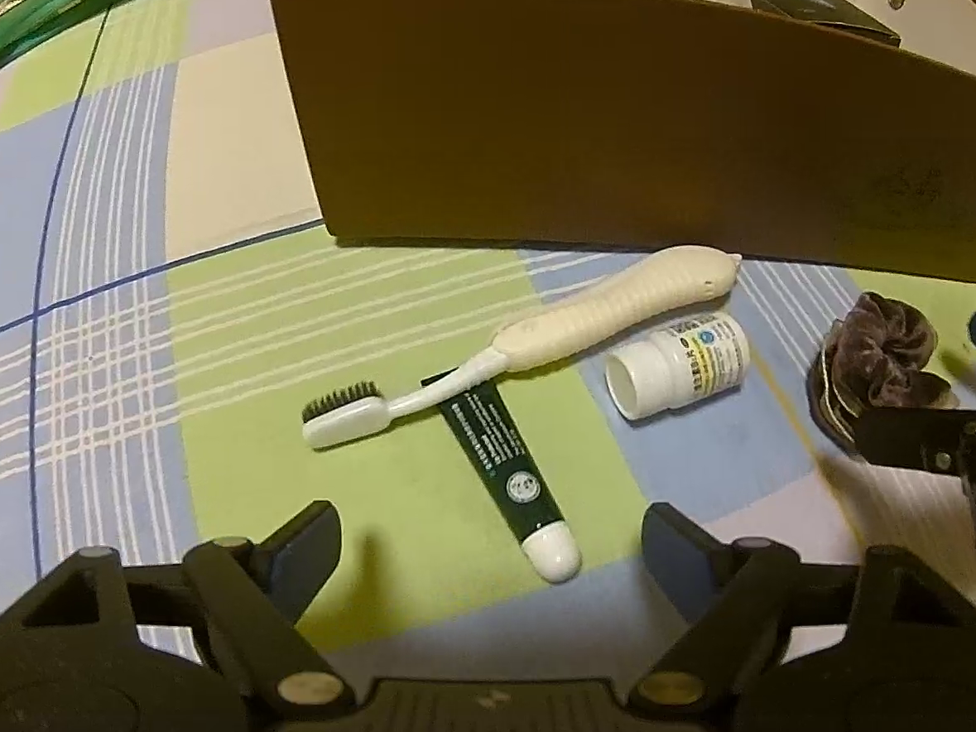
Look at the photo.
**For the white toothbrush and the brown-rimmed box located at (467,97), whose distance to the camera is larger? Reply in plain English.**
I think the white toothbrush.

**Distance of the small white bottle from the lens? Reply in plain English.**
19.9 centimeters, roughly.

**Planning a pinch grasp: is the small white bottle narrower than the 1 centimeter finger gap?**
No.

